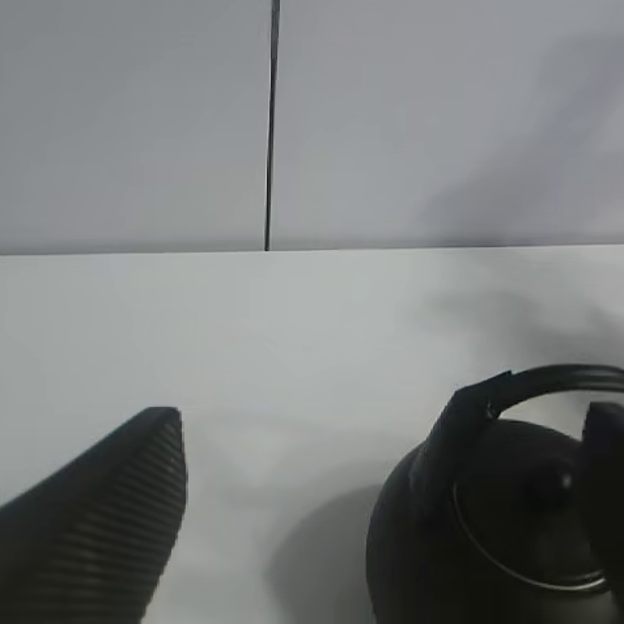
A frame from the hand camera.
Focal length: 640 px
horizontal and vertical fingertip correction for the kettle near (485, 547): right 4 cm, down 10 cm
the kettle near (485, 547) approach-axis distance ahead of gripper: 9 cm
